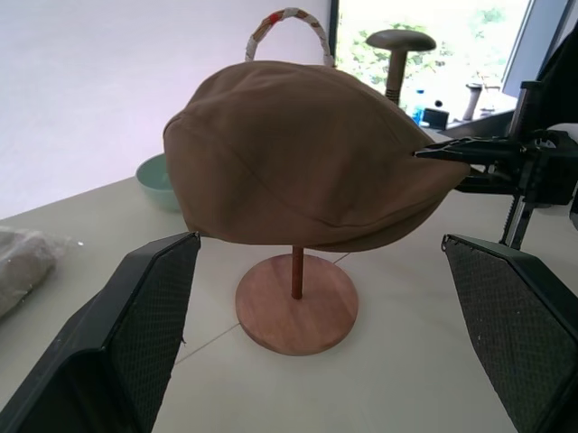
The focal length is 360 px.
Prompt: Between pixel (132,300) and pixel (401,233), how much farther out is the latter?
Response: 159 mm

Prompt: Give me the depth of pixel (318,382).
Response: 330 mm

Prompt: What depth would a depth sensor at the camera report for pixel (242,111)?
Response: 227 mm

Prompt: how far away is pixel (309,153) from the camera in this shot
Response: 227 mm

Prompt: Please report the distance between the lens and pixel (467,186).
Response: 244 mm

